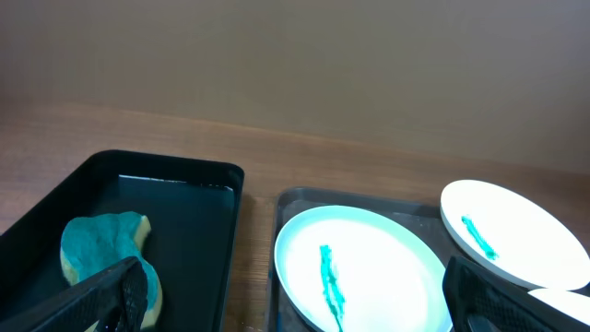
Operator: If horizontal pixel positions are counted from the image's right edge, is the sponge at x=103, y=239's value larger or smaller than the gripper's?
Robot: Larger.
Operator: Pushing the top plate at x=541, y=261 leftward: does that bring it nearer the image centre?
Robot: Yes.
